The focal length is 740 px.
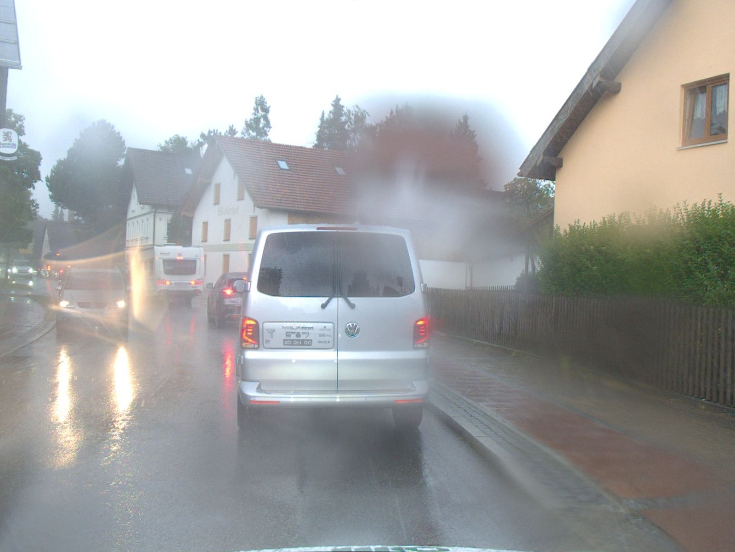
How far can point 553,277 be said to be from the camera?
12.5m

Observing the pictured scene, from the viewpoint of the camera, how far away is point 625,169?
16071mm

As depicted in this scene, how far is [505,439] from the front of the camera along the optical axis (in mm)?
6539

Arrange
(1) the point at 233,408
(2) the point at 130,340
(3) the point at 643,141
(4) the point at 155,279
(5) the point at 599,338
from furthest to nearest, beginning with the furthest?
(4) the point at 155,279 > (2) the point at 130,340 > (3) the point at 643,141 > (5) the point at 599,338 > (1) the point at 233,408

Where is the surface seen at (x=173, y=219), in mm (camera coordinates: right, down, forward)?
(-14907, -4134, 56765)

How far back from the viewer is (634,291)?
10299 mm

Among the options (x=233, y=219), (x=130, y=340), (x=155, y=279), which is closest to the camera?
(x=130, y=340)

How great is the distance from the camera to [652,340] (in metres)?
9.52

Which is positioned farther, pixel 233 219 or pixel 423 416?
pixel 233 219

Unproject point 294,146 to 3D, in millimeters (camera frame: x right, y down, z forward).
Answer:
(-4715, -7957, 47839)

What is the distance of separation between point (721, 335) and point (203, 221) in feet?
145

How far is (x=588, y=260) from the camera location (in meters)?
11.1

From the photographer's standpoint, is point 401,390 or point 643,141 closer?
point 401,390

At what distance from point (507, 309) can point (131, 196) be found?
65902mm

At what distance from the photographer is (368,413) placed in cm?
657

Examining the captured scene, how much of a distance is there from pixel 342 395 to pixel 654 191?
10968 millimetres

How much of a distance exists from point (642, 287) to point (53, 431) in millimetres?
7395

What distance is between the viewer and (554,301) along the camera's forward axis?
40.5 ft

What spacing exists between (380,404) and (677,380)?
14.6 feet

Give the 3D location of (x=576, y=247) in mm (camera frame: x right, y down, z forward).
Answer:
(3215, -423, 11483)

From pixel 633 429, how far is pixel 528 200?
31650 millimetres

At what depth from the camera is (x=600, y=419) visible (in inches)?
290

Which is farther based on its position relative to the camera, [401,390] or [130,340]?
[130,340]
